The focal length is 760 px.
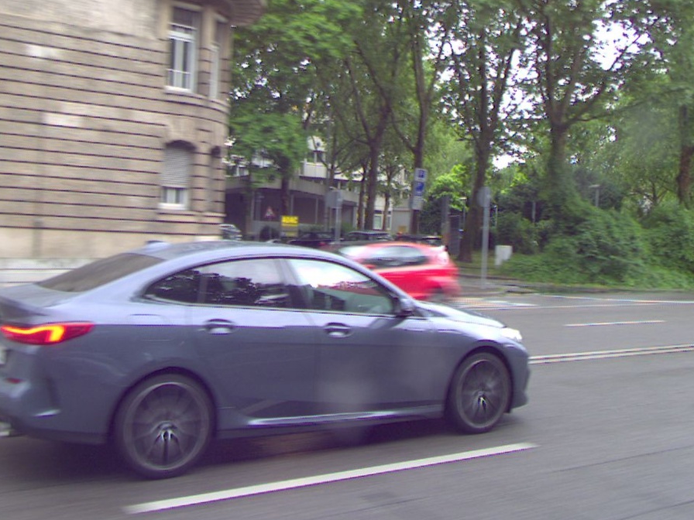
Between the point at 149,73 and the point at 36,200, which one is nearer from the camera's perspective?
the point at 36,200

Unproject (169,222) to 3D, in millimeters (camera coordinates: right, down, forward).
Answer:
(-4726, -954, 19793)

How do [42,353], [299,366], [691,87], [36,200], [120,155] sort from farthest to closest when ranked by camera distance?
[691,87]
[120,155]
[36,200]
[299,366]
[42,353]

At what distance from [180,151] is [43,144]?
3719 millimetres

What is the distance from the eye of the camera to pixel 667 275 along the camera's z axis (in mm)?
31951

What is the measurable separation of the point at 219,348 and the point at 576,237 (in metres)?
28.6

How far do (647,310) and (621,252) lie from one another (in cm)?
1429

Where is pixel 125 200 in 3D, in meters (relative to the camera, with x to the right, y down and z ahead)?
(-5.70, -1.46, 19.05)

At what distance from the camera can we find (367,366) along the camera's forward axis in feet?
18.0

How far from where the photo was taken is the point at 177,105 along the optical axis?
1969cm

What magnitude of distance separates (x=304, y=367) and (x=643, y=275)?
28781 mm

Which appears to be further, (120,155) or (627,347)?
(120,155)

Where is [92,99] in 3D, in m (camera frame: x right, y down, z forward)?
(-6.33, -3.82, 18.38)

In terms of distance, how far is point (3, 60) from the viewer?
17.1 m

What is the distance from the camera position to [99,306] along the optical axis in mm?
4676

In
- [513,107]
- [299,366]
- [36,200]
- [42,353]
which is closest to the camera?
[42,353]

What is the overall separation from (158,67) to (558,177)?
1843cm

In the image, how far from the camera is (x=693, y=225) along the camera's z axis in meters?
34.0

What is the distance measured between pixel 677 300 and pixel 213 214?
12.5 m

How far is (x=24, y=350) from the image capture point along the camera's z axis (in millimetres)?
4119

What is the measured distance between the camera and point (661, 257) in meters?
33.3

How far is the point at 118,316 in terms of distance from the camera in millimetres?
4470

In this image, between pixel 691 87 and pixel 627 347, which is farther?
pixel 691 87
